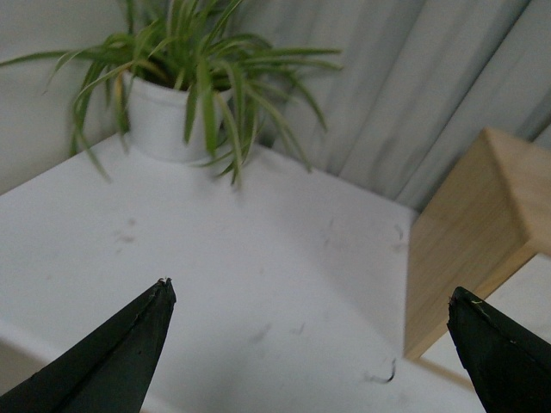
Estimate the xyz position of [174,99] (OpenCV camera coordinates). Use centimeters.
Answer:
(-13.5, -15.0, 45.9)

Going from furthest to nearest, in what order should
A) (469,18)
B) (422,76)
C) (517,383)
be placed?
(422,76) > (469,18) > (517,383)

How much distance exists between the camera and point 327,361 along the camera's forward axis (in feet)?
1.213

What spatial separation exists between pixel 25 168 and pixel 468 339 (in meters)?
0.522

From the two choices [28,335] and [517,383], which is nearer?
[517,383]

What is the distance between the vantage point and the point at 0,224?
15.20 inches

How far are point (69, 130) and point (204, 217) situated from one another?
0.228m

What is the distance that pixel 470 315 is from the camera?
0.089 metres

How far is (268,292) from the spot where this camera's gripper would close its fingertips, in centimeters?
32.5

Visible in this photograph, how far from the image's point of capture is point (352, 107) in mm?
576

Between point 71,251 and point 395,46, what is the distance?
0.513 m

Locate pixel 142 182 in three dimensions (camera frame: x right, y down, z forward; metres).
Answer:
(-0.193, -0.042, 0.499)

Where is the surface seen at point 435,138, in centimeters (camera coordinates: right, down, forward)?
(26.0, -11.8, 55.7)

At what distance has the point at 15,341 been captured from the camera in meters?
0.302

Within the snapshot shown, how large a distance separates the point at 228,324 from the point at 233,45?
1.340 ft

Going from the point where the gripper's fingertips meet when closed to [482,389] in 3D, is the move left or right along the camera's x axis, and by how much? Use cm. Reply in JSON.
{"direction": "right", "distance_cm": 4.3}

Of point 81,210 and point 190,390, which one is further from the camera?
point 81,210

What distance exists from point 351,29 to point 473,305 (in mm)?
510

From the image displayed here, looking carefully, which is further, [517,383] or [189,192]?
[189,192]

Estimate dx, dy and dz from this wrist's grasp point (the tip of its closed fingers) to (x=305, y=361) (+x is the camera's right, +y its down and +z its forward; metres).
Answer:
(0.023, 0.138, 0.261)

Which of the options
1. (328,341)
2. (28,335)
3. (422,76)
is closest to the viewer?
(28,335)

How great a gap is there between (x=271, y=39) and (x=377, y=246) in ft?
1.228

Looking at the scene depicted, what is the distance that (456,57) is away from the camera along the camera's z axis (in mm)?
476

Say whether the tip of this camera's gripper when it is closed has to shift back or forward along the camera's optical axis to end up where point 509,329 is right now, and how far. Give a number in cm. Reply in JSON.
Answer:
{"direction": "back", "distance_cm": 2.3}

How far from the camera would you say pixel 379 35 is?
49.9cm

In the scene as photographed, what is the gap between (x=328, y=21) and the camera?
50.6 cm

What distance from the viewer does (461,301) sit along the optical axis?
93 mm
